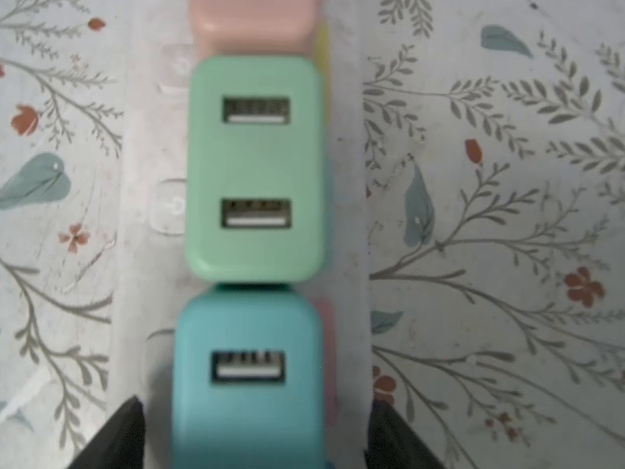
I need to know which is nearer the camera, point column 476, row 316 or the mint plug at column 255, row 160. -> That's the mint plug at column 255, row 160.
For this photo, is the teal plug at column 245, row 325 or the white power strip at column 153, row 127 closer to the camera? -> The closer one is the teal plug.
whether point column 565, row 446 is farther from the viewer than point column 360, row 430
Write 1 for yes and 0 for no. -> 1
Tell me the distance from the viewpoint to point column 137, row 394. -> Close to 97 mm.
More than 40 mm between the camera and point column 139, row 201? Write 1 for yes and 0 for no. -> 1
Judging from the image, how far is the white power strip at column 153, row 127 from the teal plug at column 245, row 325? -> About 74 mm.
